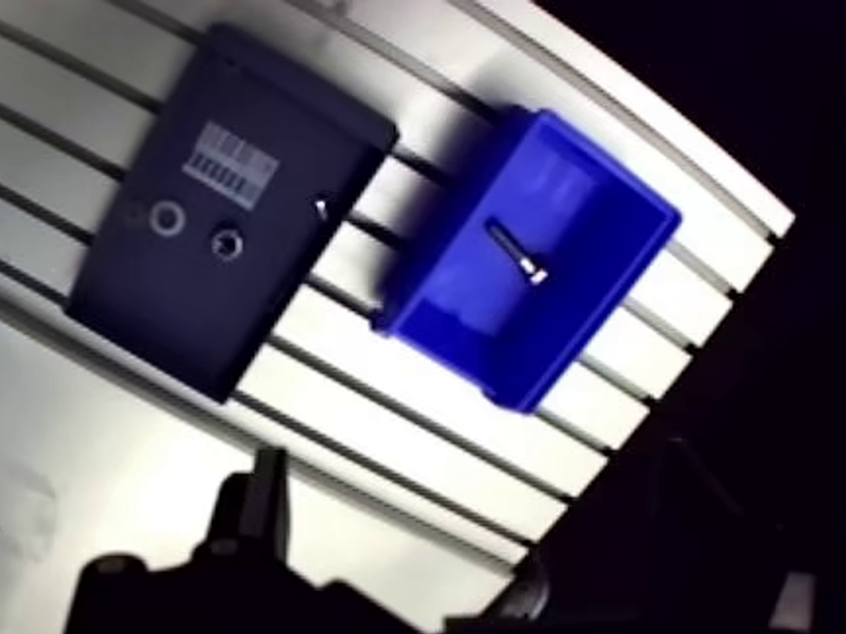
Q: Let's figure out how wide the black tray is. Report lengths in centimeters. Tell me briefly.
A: About 12.9 centimeters, judging by the image.
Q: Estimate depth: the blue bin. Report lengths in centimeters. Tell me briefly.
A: Looks like 48.4 centimeters.
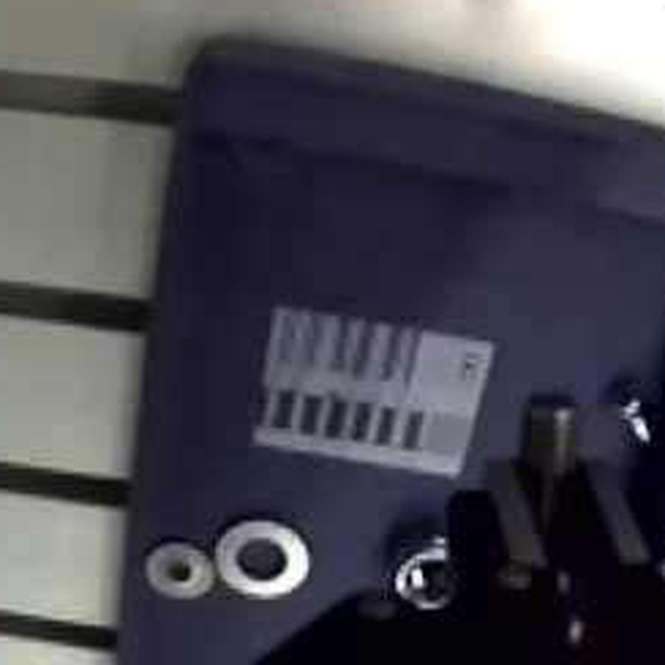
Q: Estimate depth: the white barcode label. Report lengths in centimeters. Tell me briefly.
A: Looks like 24.1 centimeters.
